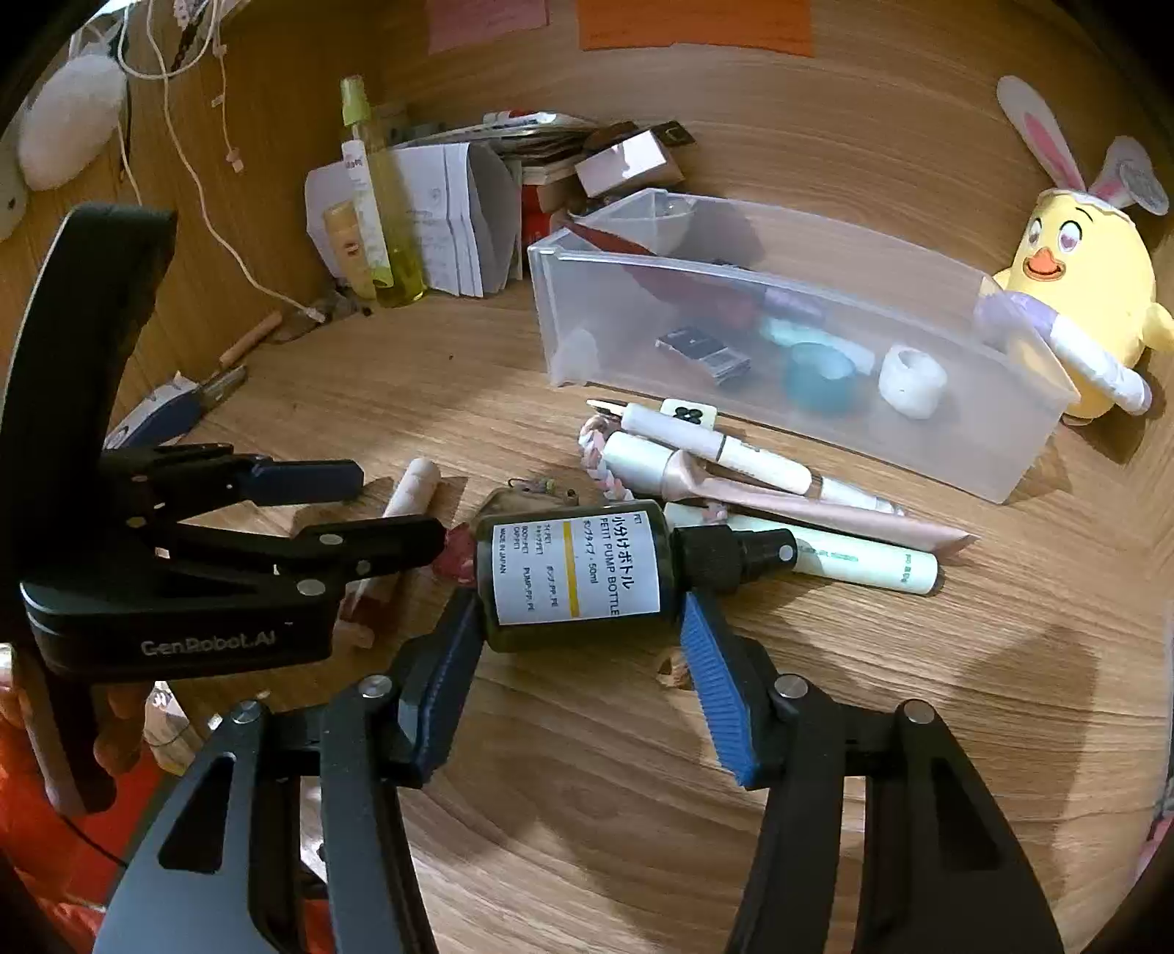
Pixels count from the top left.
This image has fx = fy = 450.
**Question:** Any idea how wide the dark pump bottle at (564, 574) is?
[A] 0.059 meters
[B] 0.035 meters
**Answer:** B

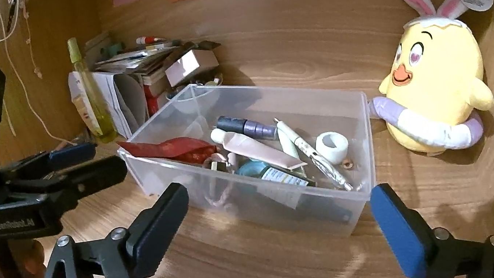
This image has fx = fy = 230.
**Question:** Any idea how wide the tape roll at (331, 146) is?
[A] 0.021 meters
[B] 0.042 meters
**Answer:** B

